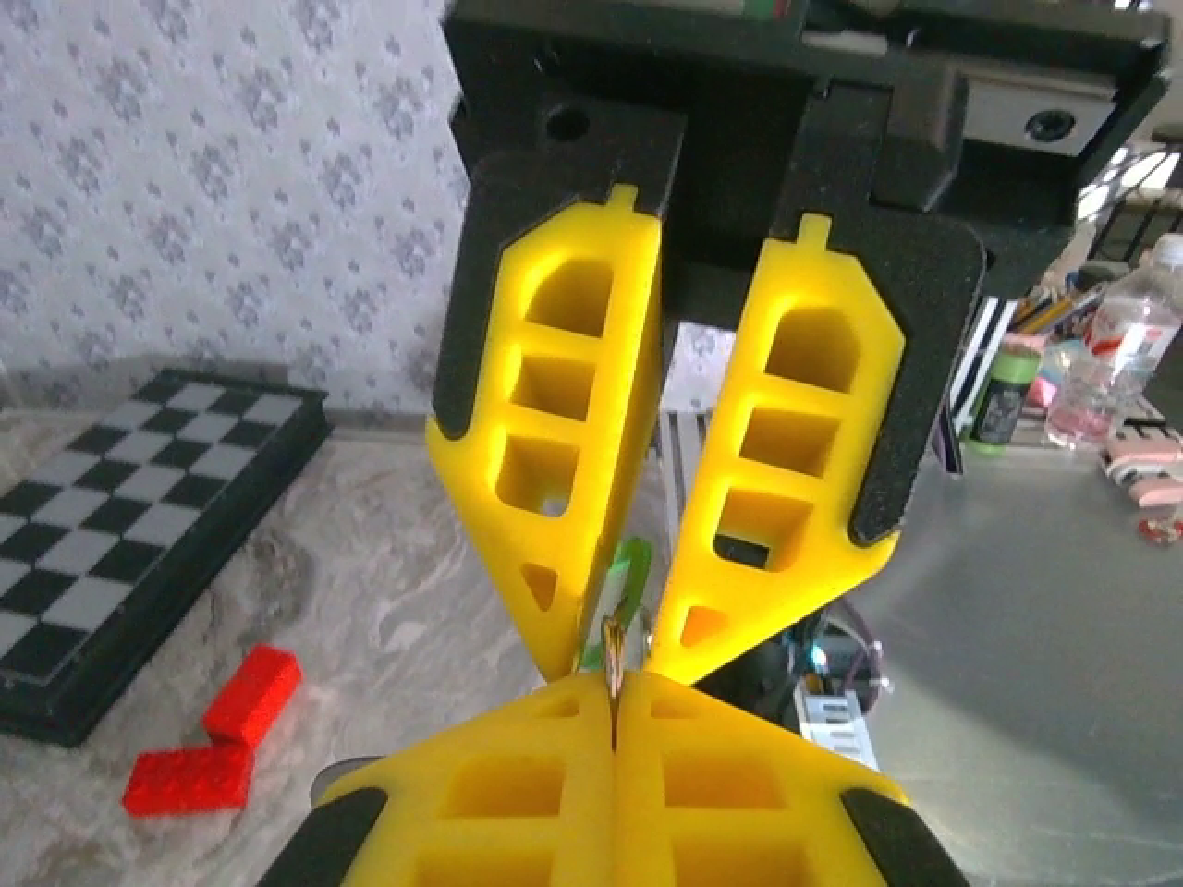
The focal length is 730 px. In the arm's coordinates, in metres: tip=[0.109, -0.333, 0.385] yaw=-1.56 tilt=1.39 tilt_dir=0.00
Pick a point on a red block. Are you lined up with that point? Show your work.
Red block: pixel (265, 682)
Going straight down, the gripper lands: below the picture
Error right in the picture: about -0.208 m
Error up in the picture: about 0.230 m
Picture right, in the arm's axes = (cos(yaw), sin(yaw)) = (cos(-1.56), sin(-1.56)) = (0.011, -1.000)
Picture up, in the arm's axes = (-sin(yaw), cos(yaw)) = (1.000, 0.011)
Move = error right * picture right + error up * picture up = -0.208 * (0.011, -1.000) + 0.230 * (1.000, 0.011) = (0.228, 0.211) m
Target = tip + move = (0.109, -0.333) + (0.228, 0.211) = (0.337, -0.122) m
Length of the move = sqrt(0.228^2 + 0.211^2) = 0.311 m
Lined up (within 0.02 m)? 0.311 >= 0.02, so no
